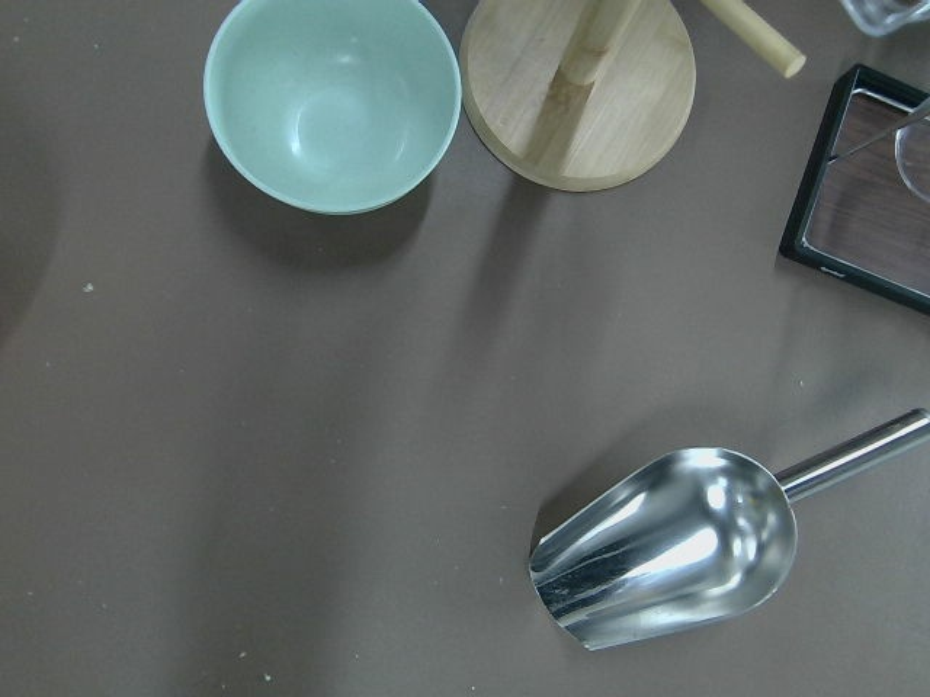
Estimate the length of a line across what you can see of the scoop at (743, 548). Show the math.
Actual size ≈ 9.0 cm
Endpoints: (716, 448), (759, 605)
Apparent size = √((759 - 716)² + (605 - 448)²) = 163 px
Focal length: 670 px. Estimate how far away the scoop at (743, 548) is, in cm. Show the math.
Distance from the camera = focal length × actual size / apparent size = 670 × 9.0 / 163 = 37.0 cm
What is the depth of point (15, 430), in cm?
38.0
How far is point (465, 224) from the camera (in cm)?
41.3
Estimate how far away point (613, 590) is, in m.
0.388
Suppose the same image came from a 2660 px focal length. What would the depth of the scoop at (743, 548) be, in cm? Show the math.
Distance from the camera = focal length × actual size / apparent size = 2660 × 9.0 / 163 = 146.9 cm
